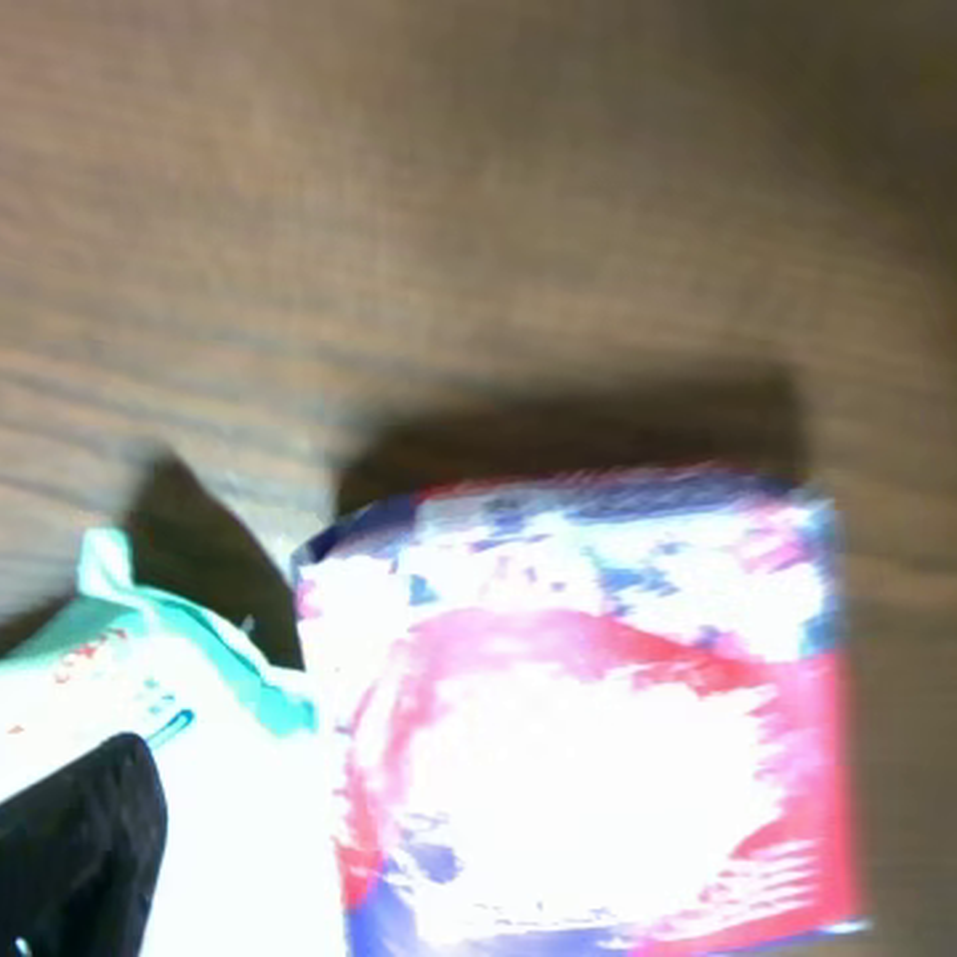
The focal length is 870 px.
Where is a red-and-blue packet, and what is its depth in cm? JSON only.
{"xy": [570, 628], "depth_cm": 18.7}
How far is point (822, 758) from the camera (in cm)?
19.9
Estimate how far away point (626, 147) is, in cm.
23.8
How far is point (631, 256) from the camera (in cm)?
24.3
